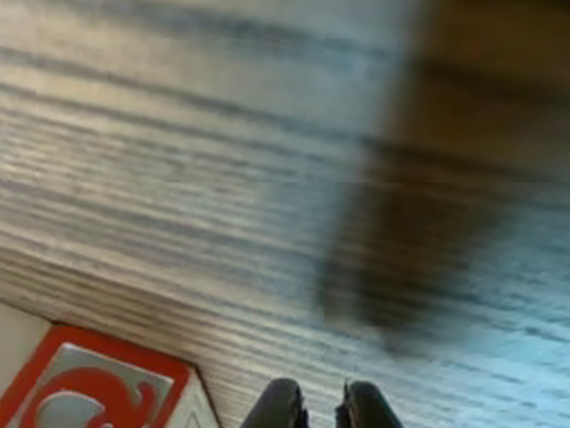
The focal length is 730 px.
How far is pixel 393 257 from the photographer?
0.275 ft

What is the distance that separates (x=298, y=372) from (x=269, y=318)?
0.014 meters

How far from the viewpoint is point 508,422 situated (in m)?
0.102

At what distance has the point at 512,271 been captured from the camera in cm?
7.7

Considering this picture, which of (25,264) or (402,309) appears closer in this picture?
(402,309)

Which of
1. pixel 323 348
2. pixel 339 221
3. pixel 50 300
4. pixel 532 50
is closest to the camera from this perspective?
pixel 532 50

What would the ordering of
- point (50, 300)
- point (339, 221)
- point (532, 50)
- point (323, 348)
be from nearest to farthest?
point (532, 50), point (339, 221), point (323, 348), point (50, 300)

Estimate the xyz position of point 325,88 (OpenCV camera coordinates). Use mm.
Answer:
(4, -12, 68)

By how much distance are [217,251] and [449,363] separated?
3.4 cm

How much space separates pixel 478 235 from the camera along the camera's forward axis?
75 millimetres

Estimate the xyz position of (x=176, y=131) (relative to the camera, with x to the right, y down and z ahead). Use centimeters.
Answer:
(-1.2, -0.9, 8.2)

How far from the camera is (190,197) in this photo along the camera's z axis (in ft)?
0.296

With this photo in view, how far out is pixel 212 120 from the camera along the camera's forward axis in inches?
3.05

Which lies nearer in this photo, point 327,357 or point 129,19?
point 129,19

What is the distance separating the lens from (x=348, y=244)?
0.085 metres

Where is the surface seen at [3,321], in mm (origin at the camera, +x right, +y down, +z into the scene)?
(-51, 19, 138)

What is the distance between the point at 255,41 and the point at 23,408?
0.086 m

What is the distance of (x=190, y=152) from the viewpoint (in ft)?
0.273

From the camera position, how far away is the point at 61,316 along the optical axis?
135 mm

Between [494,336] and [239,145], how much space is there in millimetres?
38

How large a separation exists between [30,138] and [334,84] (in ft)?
0.152

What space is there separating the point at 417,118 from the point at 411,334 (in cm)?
3.7

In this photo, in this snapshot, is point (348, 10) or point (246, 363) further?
point (246, 363)
